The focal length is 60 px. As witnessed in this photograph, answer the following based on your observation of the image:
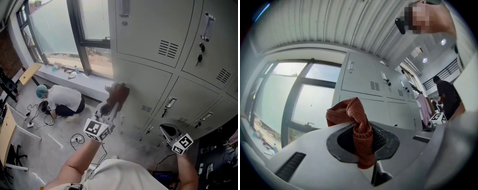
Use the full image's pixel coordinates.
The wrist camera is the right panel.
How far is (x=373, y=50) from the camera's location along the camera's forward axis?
4.325 ft

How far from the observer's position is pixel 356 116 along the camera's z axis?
0.081m

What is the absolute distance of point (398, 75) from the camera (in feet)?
2.057

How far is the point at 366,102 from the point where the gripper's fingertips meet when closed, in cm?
17.9

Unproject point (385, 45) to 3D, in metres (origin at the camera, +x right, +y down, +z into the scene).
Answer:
(0.703, -1.323, 1.155)

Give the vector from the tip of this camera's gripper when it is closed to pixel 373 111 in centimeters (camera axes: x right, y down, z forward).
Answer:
(5.8, 3.2, 16.6)

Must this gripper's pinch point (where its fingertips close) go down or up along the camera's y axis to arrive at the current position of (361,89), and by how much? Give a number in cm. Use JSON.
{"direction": "up", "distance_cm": 8.5}

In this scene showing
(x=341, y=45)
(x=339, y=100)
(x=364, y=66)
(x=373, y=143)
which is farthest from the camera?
(x=341, y=45)

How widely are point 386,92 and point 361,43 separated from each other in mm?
1513

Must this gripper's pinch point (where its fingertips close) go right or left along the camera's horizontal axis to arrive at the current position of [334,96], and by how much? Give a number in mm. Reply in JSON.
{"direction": "left", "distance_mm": 123}

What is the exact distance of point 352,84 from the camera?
0.303 m

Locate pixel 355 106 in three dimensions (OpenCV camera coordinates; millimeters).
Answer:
(-8, 19, 90)

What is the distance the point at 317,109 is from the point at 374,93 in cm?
91.2

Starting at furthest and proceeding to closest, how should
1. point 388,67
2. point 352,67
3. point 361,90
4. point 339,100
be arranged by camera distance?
point 388,67, point 352,67, point 361,90, point 339,100

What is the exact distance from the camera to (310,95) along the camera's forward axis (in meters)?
0.806

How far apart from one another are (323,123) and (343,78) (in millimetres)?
817

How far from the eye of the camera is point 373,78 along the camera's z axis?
39.4 centimetres

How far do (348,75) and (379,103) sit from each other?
0.805 feet

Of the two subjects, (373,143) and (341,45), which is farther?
(341,45)

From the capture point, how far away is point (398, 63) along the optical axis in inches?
52.60

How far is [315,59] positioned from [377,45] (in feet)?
5.619

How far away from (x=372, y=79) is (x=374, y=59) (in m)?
0.325

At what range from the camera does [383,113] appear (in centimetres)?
29.1

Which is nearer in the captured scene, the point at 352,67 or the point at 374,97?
the point at 374,97

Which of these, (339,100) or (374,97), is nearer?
(339,100)

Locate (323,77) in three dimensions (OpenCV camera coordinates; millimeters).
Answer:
(-798, -374, 1075)

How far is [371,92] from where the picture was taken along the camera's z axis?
330 millimetres
